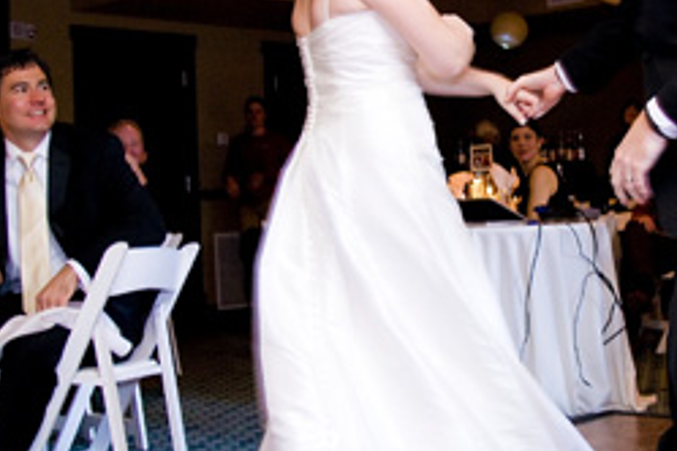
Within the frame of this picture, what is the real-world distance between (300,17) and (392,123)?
33cm

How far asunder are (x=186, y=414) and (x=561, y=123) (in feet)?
27.1

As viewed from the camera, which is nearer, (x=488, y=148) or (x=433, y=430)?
(x=433, y=430)

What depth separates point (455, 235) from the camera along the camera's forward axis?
269 centimetres

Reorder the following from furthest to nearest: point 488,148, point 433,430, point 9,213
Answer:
1. point 488,148
2. point 9,213
3. point 433,430

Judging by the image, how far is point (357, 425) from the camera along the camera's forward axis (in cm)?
257

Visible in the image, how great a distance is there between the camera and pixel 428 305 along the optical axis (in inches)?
103

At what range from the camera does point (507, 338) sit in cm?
265

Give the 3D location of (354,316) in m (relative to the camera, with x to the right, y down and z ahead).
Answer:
(0.04, 0.20, 2.65)

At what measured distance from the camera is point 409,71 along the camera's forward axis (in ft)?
8.98

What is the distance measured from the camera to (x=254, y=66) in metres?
12.6

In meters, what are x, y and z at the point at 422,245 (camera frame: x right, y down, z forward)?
(0.18, 0.04, 2.64)

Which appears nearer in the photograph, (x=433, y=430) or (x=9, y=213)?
(x=433, y=430)

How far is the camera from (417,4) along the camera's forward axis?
263cm

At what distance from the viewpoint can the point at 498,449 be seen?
8.44 ft

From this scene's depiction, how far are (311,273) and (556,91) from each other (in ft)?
2.17

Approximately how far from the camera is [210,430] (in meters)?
5.15

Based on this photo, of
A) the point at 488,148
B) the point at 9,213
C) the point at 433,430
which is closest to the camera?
the point at 433,430

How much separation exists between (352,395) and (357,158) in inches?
20.0

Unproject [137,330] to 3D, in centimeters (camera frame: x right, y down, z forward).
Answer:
(-60, 32, 381)

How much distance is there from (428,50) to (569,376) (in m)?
2.67

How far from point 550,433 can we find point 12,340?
5.36ft
